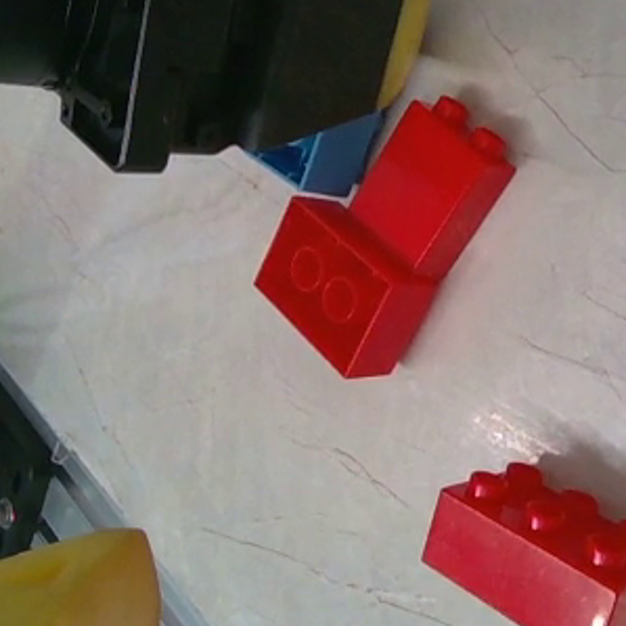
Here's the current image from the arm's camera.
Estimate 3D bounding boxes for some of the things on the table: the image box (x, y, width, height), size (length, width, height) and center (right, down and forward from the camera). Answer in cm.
1. red toy brick: [255, 197, 183, 182]; [4.9, 3.5, 2.3]; [1.3, -0.9, 24.1] cm

